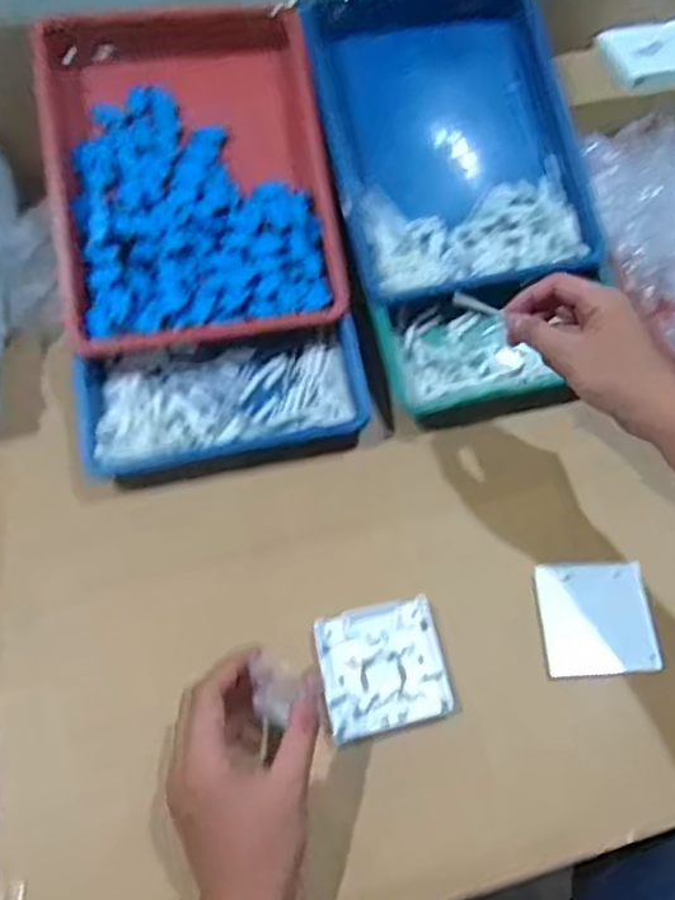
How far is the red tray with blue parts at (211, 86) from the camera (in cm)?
66.5
